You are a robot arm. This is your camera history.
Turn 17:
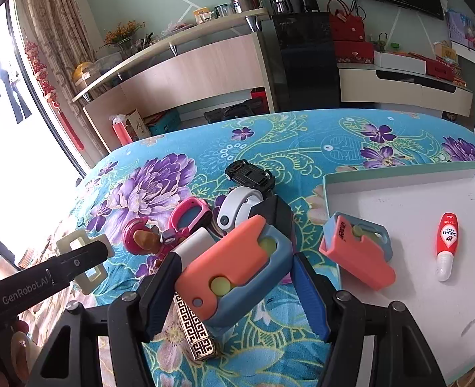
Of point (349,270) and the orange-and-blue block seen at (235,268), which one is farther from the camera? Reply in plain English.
It's point (349,270).
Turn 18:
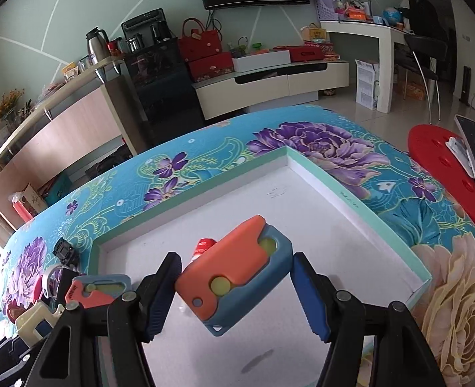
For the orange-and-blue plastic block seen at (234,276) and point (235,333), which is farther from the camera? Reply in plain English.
Point (235,333), it's more distant.
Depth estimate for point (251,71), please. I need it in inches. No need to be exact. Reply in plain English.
Its depth is about 47 inches.
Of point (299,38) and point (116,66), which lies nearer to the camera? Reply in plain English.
Should be point (116,66).
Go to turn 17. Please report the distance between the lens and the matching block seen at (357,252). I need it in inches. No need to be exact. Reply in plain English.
5 inches.
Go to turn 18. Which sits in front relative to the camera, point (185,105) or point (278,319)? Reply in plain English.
It looks like point (278,319) is nearer.
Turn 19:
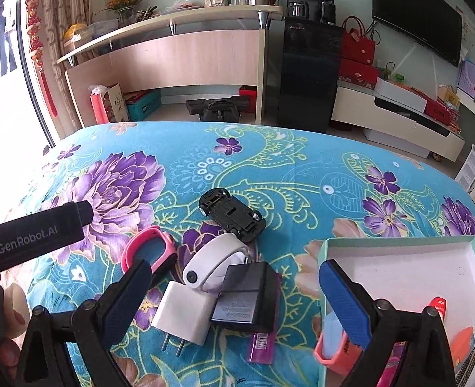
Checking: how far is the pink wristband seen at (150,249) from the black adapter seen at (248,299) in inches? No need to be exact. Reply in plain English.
Approximately 5 inches.
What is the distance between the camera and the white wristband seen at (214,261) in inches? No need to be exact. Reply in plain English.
Roughly 6 inches from the viewpoint.
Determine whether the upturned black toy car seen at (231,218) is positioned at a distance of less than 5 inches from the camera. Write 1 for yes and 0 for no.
0
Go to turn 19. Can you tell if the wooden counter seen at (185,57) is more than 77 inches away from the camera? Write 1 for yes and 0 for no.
0
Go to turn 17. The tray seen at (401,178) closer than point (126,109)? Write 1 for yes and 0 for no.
1
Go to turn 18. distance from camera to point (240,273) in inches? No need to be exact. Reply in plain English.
That's 4 inches.
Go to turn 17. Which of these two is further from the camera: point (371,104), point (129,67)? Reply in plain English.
Point (129,67) is deeper.
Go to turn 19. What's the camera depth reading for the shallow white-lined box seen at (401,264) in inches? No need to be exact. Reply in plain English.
I'd estimate 6 inches.
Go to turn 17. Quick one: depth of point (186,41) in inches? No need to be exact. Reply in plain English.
Estimated at 46 inches.
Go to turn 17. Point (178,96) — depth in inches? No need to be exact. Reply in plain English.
About 56 inches from the camera.
